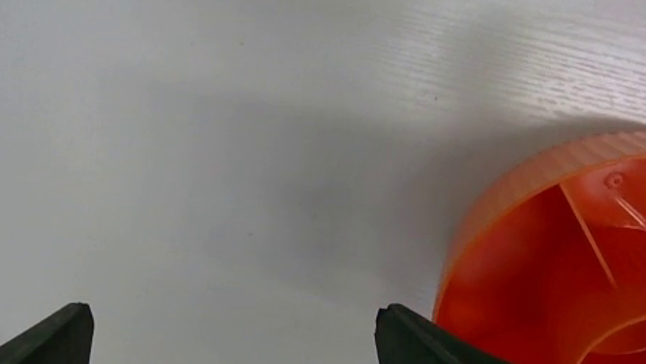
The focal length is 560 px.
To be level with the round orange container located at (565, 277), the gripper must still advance 5.0 cm.
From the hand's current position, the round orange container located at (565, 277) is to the right.
